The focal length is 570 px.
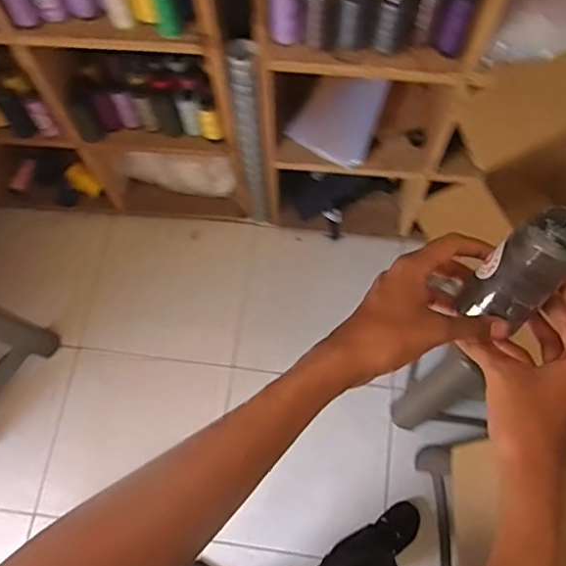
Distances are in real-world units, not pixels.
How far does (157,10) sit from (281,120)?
15.00 inches

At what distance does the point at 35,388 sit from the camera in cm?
138.9

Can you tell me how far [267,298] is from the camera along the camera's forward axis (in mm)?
1471

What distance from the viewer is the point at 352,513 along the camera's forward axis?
130.9 centimetres

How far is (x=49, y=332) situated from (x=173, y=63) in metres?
0.70

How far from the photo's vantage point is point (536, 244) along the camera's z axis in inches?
14.24

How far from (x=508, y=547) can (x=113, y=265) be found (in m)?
1.37

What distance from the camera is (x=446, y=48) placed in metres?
0.92

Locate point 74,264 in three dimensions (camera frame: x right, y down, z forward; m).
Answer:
(-0.563, -0.049, 1.534)

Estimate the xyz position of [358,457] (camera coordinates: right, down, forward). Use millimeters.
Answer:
(181, 417, 1349)

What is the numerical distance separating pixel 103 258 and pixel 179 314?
265mm

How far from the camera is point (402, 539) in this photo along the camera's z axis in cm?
120.9

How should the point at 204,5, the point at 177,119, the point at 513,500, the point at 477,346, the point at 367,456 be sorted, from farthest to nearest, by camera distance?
the point at 367,456 > the point at 177,119 > the point at 204,5 > the point at 477,346 > the point at 513,500

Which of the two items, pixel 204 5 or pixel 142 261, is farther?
pixel 142 261

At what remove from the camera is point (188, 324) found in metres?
1.51

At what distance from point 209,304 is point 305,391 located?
1189 mm

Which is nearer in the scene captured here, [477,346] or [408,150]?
[477,346]

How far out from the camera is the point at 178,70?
117.6cm

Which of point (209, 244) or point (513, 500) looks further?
point (209, 244)

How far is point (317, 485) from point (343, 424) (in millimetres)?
159

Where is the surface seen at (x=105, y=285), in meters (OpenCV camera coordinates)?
(-0.482, 0.007, 1.535)

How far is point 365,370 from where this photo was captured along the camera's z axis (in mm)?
358

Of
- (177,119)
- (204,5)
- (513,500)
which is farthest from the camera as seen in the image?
(177,119)
